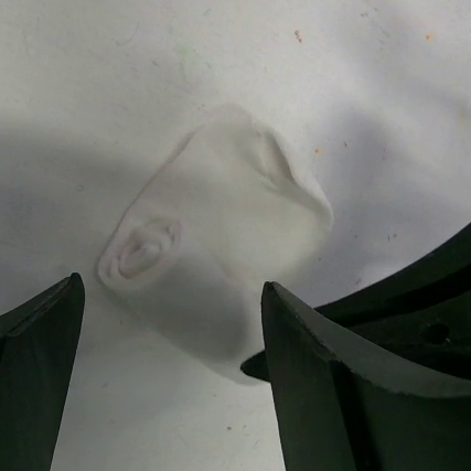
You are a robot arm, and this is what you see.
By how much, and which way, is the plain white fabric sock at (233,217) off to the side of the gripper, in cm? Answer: Approximately 2.3 cm right.
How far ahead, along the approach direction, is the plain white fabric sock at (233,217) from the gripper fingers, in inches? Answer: About 1.5 in.
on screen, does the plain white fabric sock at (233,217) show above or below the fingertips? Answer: In the image, the plain white fabric sock at (233,217) is above the fingertips.
